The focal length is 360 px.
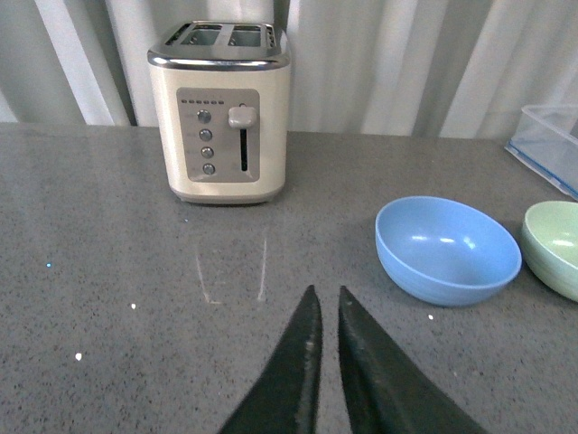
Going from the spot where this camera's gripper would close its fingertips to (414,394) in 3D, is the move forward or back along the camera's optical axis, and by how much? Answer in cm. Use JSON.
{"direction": "back", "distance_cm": 3.9}

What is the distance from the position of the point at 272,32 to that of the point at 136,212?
0.309m

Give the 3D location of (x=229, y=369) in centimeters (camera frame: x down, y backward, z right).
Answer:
(11.6, -28.4, -4.7)

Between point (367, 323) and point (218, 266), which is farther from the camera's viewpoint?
point (218, 266)

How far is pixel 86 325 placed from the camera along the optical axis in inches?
12.26

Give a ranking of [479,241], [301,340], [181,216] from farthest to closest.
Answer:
[181,216]
[479,241]
[301,340]

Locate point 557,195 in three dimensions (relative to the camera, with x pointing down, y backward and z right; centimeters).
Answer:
(-3.9, -52.7, 39.7)

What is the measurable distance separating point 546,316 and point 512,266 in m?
0.072

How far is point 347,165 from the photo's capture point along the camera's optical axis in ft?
1.899

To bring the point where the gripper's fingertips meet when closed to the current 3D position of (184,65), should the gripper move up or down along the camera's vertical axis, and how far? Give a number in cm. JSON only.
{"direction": "up", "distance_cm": 17.6}

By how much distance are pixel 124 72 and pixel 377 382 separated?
0.703 metres

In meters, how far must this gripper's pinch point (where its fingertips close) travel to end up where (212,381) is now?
0.212

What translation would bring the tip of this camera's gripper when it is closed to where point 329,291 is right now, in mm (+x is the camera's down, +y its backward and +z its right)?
(47, -253, 31)

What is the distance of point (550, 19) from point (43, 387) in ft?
2.651

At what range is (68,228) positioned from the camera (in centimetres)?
42.1

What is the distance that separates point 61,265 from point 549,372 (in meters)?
0.462

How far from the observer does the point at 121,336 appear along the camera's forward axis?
303mm

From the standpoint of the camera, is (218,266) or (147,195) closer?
(218,266)

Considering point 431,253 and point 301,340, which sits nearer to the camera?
point 301,340

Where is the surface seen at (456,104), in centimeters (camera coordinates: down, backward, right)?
(-21.4, -64.9, 30.4)

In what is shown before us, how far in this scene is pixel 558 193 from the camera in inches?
20.95

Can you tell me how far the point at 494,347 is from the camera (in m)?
0.309

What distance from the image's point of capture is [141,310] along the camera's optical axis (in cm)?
32.7

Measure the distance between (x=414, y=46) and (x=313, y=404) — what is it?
25.11 inches

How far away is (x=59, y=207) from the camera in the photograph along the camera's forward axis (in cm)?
45.5

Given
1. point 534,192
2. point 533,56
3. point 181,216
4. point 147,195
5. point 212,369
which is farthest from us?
point 533,56

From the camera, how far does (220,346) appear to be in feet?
0.984
